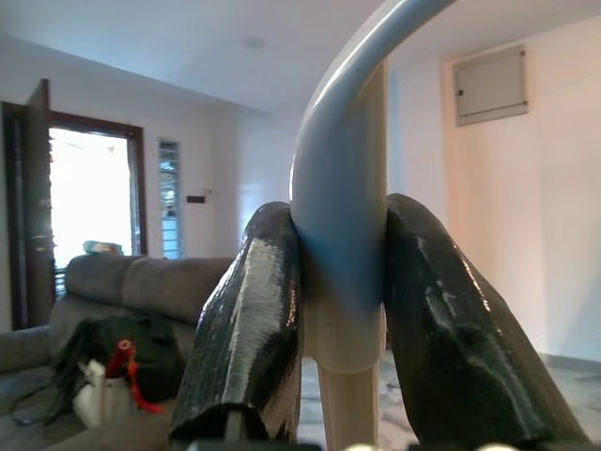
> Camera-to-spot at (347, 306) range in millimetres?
87 mm
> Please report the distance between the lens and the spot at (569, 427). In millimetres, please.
66 mm
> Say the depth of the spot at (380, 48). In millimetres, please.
63 mm
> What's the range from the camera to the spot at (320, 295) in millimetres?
87 mm
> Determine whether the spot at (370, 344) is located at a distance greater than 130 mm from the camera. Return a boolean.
false
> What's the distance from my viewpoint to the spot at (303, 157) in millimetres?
76 mm
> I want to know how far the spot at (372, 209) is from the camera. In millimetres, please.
77 mm
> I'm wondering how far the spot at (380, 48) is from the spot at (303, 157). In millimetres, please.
24 mm
